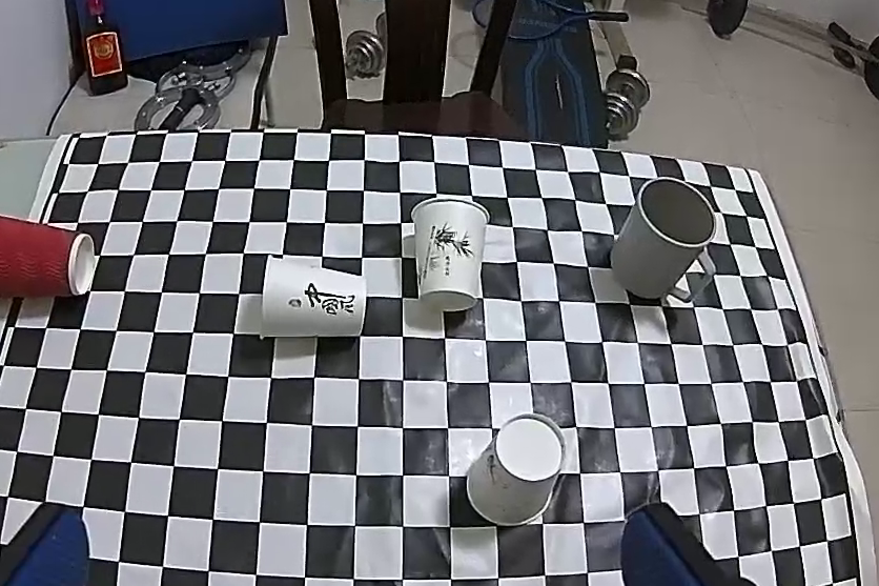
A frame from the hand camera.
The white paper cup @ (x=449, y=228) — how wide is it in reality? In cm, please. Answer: around 6.2 centimeters
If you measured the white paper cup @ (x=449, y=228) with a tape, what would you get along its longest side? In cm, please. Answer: around 10.5 centimeters
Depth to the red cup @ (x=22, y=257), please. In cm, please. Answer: around 55.4 centimeters
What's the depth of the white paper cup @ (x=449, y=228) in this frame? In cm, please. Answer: around 56.6 centimeters
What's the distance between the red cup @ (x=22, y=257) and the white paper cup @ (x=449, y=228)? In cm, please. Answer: around 39.9 centimeters
